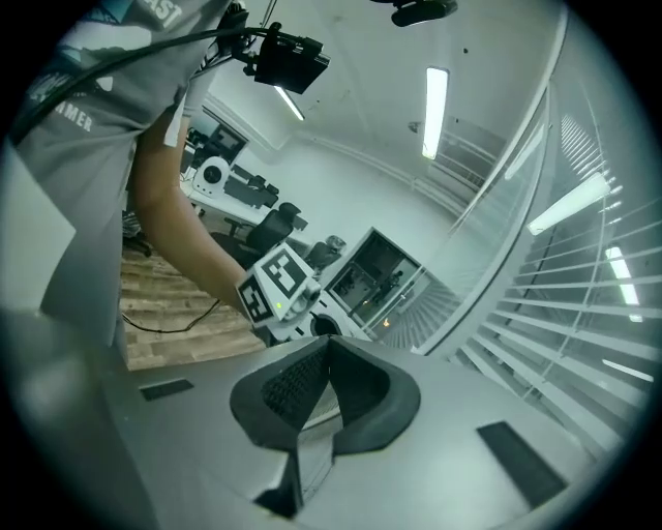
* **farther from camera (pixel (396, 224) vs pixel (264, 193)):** Pixel (264, 193)
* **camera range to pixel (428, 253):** 2.82 m
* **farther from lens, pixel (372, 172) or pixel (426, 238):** Pixel (372, 172)
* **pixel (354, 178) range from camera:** 3.50 m
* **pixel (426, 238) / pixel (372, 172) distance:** 1.96 m
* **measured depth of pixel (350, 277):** 3.62 m
